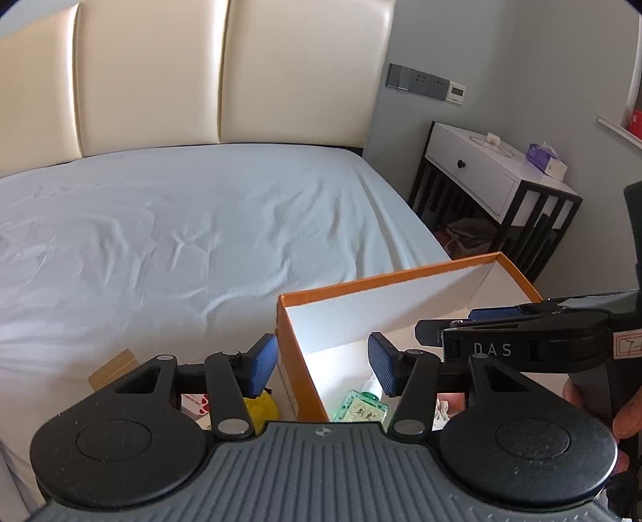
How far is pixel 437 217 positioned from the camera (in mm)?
1270

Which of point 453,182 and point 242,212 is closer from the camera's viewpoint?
point 242,212

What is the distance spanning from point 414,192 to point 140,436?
1.241 metres

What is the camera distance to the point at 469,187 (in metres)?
0.829

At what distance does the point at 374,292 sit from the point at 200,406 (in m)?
0.210

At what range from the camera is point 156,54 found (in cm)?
55.5

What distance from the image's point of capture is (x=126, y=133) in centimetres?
67.8

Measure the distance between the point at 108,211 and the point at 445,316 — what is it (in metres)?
0.652

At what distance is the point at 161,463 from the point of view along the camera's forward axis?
0.144ft

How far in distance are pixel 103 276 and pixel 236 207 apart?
11.12 inches

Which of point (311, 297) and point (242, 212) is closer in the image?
point (311, 297)

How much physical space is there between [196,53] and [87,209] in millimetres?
488

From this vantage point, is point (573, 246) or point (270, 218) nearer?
point (270, 218)

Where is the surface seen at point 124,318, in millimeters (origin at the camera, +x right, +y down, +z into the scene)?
(-261, 66, 331)

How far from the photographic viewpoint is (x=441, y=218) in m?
1.276

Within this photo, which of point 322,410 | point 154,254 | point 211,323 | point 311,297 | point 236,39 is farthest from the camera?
point 236,39

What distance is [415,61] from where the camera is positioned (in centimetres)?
81.2

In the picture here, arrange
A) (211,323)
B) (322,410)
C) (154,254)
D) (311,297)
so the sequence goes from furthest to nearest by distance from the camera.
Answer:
(154,254) > (211,323) > (311,297) > (322,410)

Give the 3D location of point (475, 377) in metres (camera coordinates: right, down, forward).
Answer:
(0.047, 0.033, 0.078)

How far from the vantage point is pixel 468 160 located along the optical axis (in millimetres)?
813

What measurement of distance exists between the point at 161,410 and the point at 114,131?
93.8cm

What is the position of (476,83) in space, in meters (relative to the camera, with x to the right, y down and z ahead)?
(0.602, -0.718, 0.889)

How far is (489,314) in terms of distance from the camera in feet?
0.699
